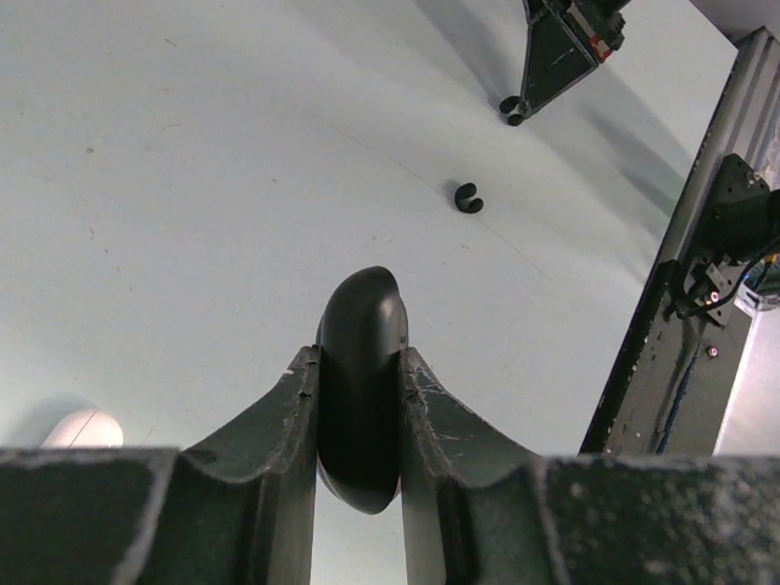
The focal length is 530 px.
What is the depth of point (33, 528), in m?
0.03
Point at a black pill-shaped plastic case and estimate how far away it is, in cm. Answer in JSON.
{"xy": [361, 317], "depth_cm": 13.5}
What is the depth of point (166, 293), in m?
0.36
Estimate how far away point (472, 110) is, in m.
0.48
